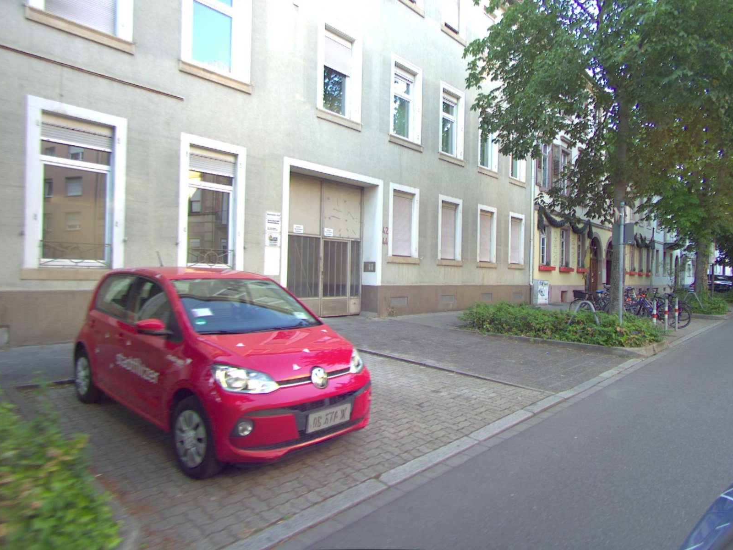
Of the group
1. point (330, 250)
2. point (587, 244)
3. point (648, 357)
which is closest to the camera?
point (648, 357)

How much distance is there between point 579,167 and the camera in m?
13.2

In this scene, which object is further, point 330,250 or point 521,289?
point 521,289

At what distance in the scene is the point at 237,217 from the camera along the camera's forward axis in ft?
32.4

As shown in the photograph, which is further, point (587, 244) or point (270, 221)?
point (587, 244)

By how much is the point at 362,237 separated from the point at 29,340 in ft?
27.3

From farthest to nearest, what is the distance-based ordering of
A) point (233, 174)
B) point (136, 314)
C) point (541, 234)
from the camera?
point (541, 234) → point (233, 174) → point (136, 314)

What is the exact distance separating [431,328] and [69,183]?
40.2 feet

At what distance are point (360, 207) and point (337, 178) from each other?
121 centimetres

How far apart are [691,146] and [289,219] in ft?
35.2

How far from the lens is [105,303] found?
4892mm

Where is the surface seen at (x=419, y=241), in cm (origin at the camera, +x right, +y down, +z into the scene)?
(171, -103, 1441)

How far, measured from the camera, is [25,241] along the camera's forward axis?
7212mm

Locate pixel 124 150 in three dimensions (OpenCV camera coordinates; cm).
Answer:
(-436, -217, 822)

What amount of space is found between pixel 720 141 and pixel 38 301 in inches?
504

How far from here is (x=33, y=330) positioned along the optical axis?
23.8ft

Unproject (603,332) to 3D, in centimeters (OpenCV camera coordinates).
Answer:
(501, 116, 958)

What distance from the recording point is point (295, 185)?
1164cm

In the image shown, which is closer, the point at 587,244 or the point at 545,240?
the point at 545,240

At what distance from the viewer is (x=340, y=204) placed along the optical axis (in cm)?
1278

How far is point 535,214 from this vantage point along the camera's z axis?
2034cm

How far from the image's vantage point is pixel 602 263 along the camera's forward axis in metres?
27.6

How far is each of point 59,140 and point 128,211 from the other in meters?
1.48
